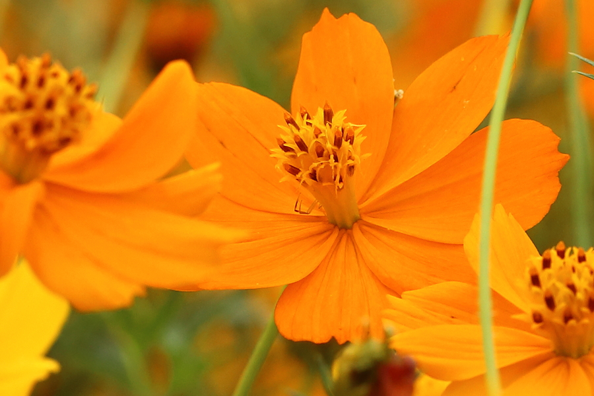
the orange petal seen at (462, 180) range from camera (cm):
17.5
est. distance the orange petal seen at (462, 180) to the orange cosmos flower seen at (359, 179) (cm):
2.3
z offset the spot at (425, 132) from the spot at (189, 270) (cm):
3.9
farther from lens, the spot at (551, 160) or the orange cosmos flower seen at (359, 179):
orange cosmos flower seen at (359, 179)
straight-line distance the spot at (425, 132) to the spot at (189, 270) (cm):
5.4
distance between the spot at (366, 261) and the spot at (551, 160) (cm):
3.0
